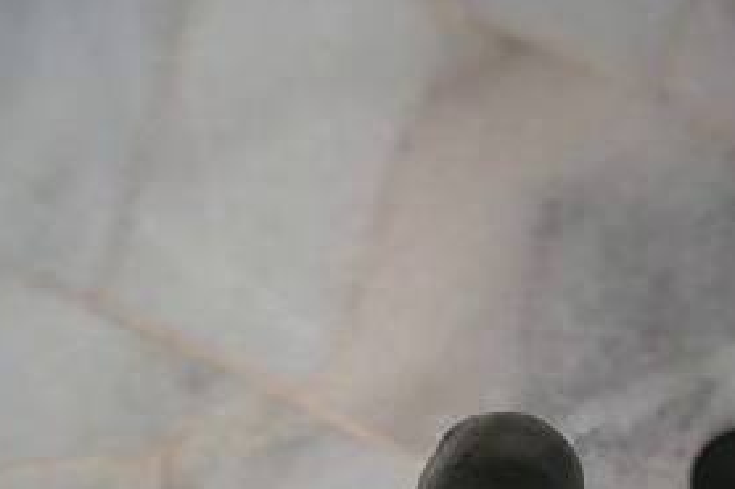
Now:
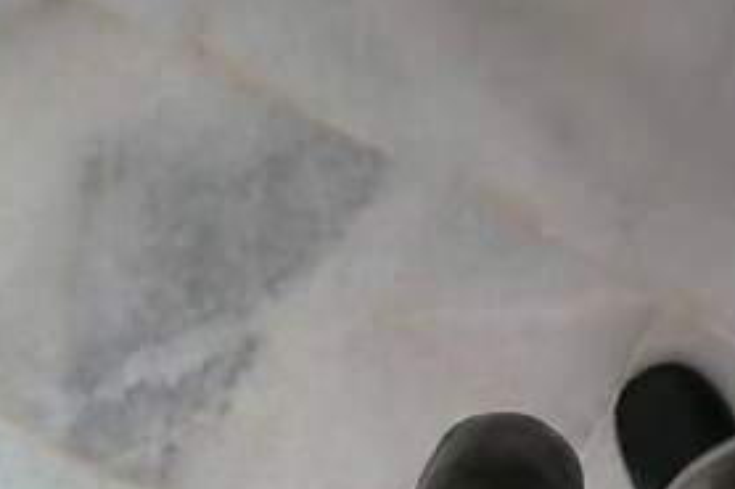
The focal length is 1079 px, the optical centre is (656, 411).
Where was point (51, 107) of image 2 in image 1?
[506, 155]
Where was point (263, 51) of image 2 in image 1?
[722, 95]
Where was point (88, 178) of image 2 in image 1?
[543, 225]
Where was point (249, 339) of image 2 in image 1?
[706, 383]
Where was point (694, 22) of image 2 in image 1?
out of view
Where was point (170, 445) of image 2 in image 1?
out of view
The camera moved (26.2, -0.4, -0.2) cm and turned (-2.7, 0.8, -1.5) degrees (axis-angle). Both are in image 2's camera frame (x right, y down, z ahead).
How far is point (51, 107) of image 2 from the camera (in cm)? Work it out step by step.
Same point in image 1: (506, 155)
Lens distortion: small
With the camera's turn undone = (506, 155) rotated by (2.7, -0.8, 1.5) degrees = (496, 96)
Shift in x = 496 - 51 = 445 px
Pixels from centre = 496 - 656 = -160 px
Depth = (focal length · move right - pixels from centre · move ahead) / shift = (1079 · 26.2 - (-160) · (-0.2)) / 445 = (28269.8 - 32) / 445 = 28237.8 / 445 = 63.5 cm
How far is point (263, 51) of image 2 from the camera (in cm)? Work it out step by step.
Same point in image 1: (722, 95)
Lens distortion: small
With the camera's turn undone = (722, 95) rotated by (2.7, -0.8, 1.5) degrees = (717, 41)
Shift in x = 717 - 263 = 454 px
Pixels from centre = 717 - 656 = 61 px
Depth = (focal length · move right - pixels from centre · move ahead) / shift = (1079 · 26.2 - 61 · (-0.2)) / 454 = (28269.8 - (-12.2)) / 454 = 28282 / 454 = 62.3 cm
